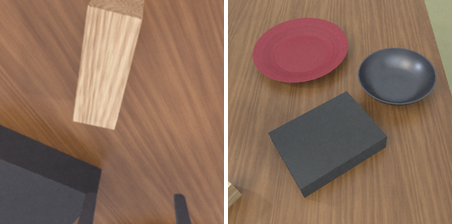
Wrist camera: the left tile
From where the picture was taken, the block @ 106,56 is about 0.18m away.
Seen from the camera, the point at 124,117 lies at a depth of 0.28m.
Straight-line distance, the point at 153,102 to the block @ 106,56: 0.10m.
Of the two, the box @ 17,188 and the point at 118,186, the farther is the point at 118,186.
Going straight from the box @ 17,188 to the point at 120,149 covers 0.12m.
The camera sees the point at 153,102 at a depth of 0.26m.
